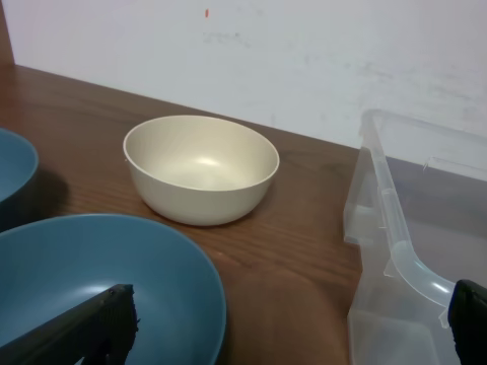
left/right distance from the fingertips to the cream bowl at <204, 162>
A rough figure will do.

0.11 m left

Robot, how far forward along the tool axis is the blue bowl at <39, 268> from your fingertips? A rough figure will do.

0.11 m

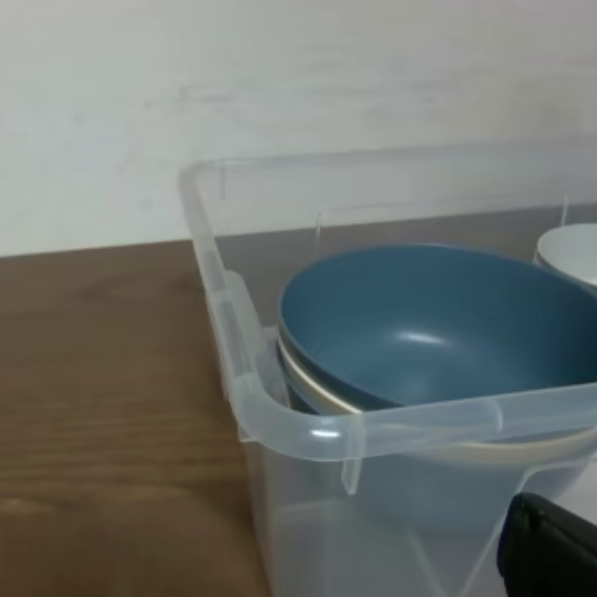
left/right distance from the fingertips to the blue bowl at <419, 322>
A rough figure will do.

0.13 m right

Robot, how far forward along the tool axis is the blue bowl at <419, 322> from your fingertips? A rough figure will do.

0.25 m

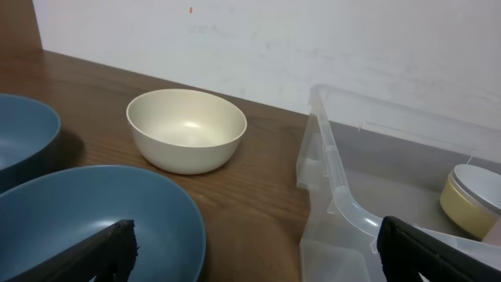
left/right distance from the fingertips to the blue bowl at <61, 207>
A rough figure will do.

0.18 m left

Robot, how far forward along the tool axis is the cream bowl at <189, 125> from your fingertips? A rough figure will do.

0.34 m

